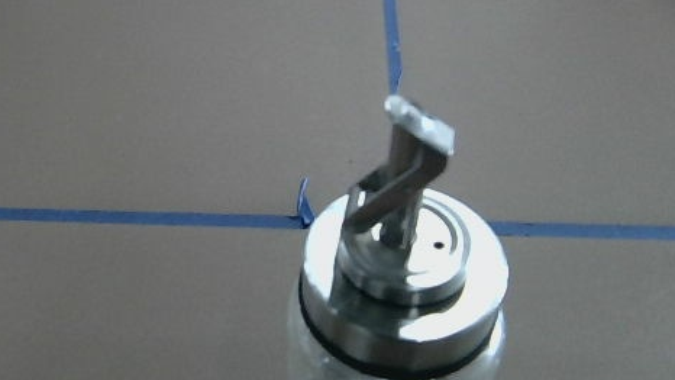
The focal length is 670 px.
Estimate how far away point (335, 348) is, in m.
0.17
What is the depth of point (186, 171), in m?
0.43
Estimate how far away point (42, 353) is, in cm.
34.4
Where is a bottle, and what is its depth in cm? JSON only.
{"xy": [396, 321], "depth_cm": 15.6}
